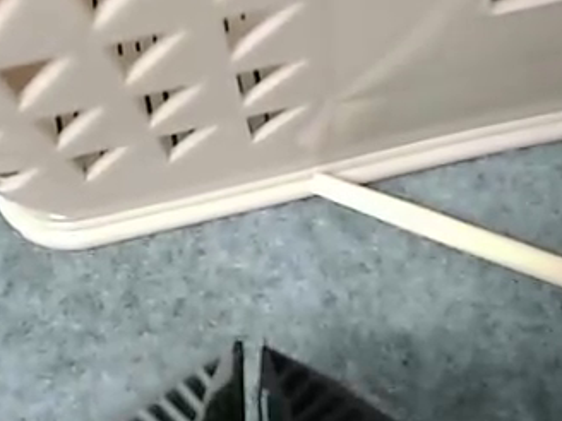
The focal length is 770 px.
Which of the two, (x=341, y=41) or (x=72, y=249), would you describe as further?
(x=72, y=249)

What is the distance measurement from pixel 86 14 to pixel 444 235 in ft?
0.29

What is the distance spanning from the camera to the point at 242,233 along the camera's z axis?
16.9 centimetres

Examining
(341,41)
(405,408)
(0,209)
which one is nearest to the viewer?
(341,41)

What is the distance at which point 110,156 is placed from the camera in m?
0.14

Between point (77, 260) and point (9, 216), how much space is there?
0.02 metres

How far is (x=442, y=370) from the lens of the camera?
156 millimetres

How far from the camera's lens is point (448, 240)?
162mm

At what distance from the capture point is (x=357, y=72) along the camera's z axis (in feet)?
0.45

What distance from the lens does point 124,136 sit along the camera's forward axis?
0.14 metres

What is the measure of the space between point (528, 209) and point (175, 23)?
9.1cm

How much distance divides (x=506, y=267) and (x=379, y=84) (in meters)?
0.05

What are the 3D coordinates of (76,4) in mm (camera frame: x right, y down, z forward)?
(-26, -26, 101)

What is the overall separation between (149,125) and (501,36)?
2.50 inches

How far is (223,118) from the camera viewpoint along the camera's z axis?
0.14 meters

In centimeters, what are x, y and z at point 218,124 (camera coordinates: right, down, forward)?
(-1.2, -1.6, 14.4)

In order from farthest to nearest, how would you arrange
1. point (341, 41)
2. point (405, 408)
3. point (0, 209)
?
point (0, 209) > point (405, 408) > point (341, 41)

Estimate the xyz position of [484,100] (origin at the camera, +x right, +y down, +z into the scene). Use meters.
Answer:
(0.042, -0.023, 0.158)

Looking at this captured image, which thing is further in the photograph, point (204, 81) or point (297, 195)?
point (297, 195)

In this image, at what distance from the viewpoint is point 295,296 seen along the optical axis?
163 mm

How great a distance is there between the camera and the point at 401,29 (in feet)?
0.42

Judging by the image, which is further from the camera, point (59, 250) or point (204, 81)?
point (59, 250)
